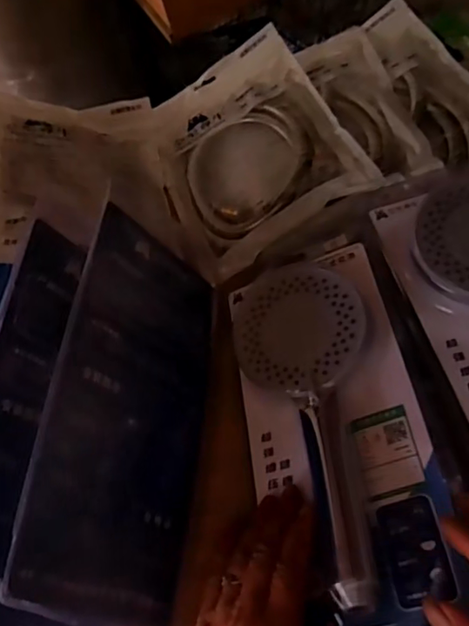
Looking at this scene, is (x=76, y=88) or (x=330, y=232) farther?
(x=76, y=88)

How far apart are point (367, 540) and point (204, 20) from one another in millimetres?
1577

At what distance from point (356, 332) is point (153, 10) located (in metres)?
1.352

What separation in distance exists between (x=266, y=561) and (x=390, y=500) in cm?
8.9

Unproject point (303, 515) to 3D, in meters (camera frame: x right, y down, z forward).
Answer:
(0.044, 0.129, 0.333)

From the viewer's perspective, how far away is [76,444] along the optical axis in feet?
1.043

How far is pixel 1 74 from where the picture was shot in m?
1.736

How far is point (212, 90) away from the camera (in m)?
0.663

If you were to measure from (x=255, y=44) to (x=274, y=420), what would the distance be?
0.475 m

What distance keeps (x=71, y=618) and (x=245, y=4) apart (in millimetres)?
1651

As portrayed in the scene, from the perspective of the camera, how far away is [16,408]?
0.338m

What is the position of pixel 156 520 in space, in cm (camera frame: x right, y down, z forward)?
(-5.2, 13.7, 34.9)

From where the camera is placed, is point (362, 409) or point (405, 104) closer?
point (362, 409)

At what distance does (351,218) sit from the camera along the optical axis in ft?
1.596

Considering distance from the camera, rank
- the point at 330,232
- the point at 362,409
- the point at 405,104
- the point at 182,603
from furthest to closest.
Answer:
the point at 405,104 → the point at 330,232 → the point at 362,409 → the point at 182,603

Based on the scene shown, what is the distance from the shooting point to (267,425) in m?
0.411

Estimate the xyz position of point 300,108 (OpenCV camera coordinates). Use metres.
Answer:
(0.069, -0.212, 0.570)

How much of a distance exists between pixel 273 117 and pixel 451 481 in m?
0.409

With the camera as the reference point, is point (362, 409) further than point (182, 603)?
Yes

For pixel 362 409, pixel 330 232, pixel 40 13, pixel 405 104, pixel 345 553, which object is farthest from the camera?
pixel 40 13

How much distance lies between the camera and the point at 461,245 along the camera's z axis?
40.1cm

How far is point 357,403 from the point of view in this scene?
38.5 cm

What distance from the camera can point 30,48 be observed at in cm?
172.1
